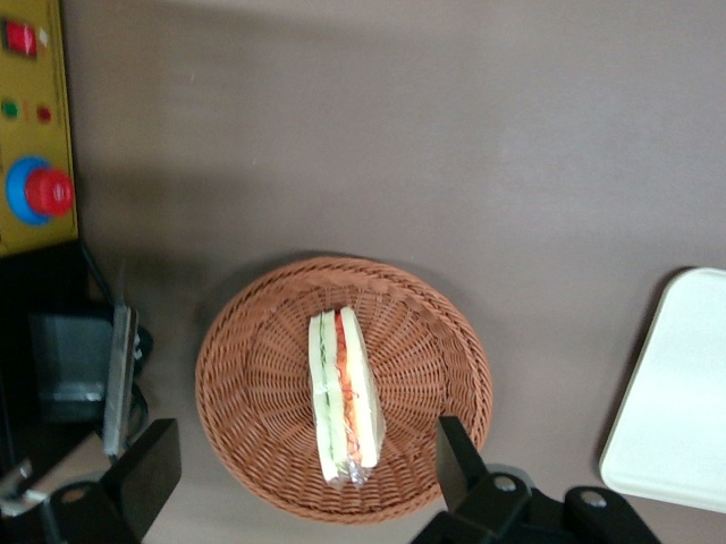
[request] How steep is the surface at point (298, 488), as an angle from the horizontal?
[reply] 58 degrees
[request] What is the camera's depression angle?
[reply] 75 degrees
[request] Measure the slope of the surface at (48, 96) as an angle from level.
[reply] 88 degrees
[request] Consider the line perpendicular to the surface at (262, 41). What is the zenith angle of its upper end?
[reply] 0 degrees
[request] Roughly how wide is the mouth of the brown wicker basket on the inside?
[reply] 27.2 centimetres
